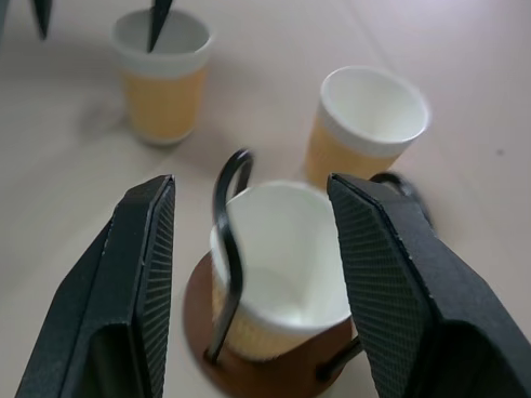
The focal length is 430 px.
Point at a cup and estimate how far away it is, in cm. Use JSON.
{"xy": [162, 78], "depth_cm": 28.0}
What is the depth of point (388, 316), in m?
0.07
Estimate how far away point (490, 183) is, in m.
0.36
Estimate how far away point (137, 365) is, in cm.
6.2
